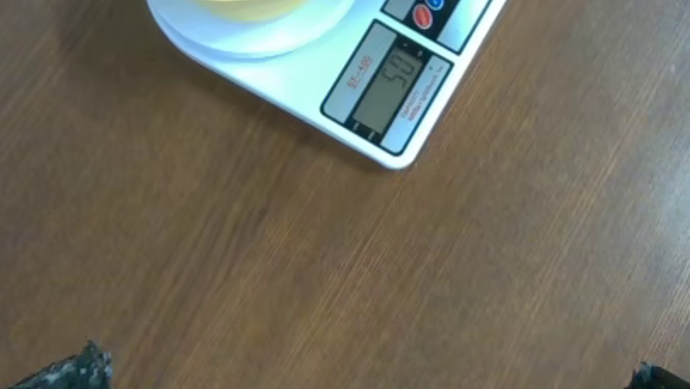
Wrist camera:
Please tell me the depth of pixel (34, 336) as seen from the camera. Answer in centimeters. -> 34.2 centimeters or so.
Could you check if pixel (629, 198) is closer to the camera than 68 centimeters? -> yes
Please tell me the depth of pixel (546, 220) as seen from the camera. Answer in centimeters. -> 32.1 centimeters.
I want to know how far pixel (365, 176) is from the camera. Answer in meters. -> Roughly 0.339 meters.
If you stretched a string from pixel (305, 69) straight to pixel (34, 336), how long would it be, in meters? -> They're about 0.230 meters apart.
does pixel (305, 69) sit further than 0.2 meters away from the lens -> yes
